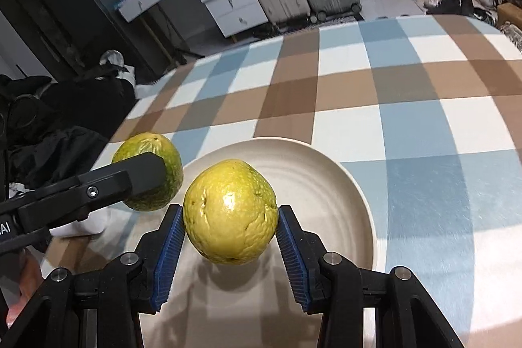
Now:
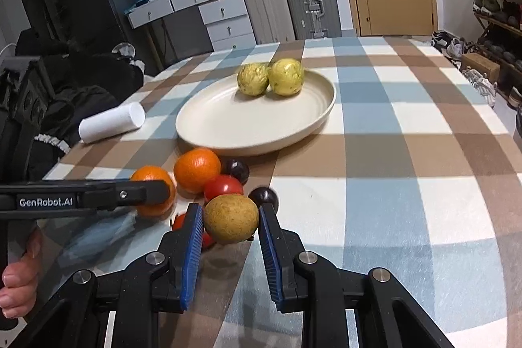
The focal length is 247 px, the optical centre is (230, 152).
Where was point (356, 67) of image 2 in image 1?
[410, 102]
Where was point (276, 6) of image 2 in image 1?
out of view
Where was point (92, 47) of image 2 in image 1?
[91, 50]
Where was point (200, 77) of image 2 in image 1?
[175, 119]
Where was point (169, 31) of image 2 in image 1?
[168, 15]
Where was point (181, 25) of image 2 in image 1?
[178, 7]
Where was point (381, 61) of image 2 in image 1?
[447, 80]
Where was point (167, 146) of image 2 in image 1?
hidden
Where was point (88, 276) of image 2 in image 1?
on the gripper
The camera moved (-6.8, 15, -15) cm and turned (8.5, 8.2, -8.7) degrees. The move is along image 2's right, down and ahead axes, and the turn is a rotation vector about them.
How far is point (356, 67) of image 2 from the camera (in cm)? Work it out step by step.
In image 1: (410, 102)
Lens distortion: too large to triangulate
Depth ≈ 35.8 cm
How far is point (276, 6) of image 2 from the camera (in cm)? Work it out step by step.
In image 1: out of view, so can't triangulate
Depth ≈ 151.5 cm
